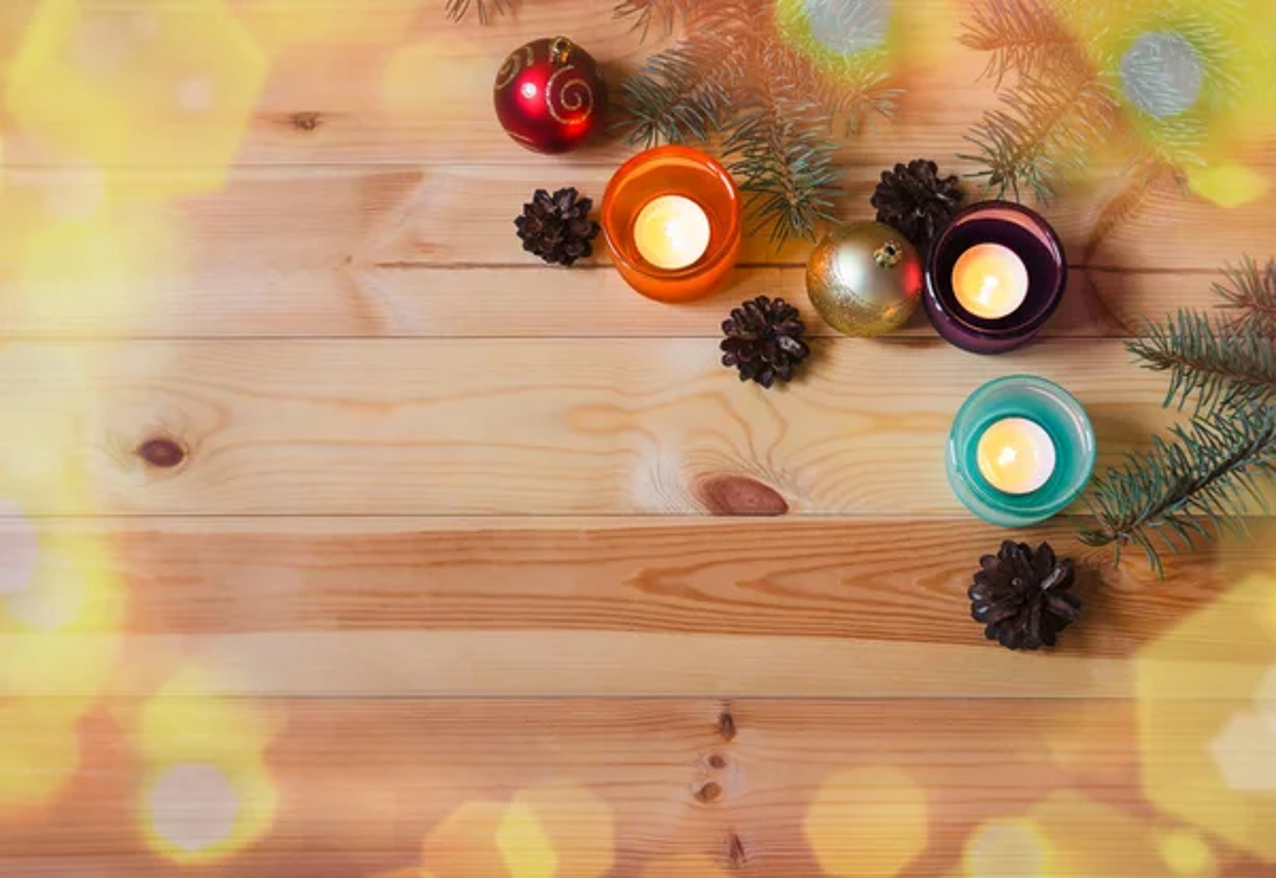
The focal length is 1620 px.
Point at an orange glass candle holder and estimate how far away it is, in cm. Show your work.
Location: (683, 183)
Opposite edges: (660, 147), (690, 300)
Apparent span = sqrt((690 - 660)^2 + (300 - 147)^2) = 156 px
Real span: about 7.7 cm
Distance from the camera = focal length * real span / apparent span = 1620 * 7.7 / 156 = 80.0 cm
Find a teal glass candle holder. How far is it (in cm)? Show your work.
Location: (1045, 417)
Opposite edges: (977, 513), (1064, 390)
Apparent span = sqrt((1064 - 977)^2 + (513 - 390)^2) = 151 px
Real span: about 7.4 cm
Distance from the camera = focal length * real span / apparent span = 1620 * 7.4 / 151 = 79.4 cm
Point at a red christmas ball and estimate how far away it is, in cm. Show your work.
Location: (549, 96)
Opposite edges: (545, 39), (553, 152)
Apparent span = sqrt((553 - 545)^2 + (152 - 39)^2) = 113 px
Real span: about 5.6 cm
Distance from the camera = focal length * real span / apparent span = 1620 * 5.6 / 113 = 80.3 cm
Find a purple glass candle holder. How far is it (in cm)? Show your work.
Location: (1023, 247)
Opposite edges: (958, 345), (1032, 211)
Apparent span = sqrt((1032 - 958)^2 + (345 - 211)^2) = 153 px
Real span: about 7.5 cm
Distance from the camera = focal length * real span / apparent span = 1620 * 7.5 / 153 = 79.4 cm
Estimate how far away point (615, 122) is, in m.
0.83
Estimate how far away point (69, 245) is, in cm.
84.0
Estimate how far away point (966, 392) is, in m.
0.82
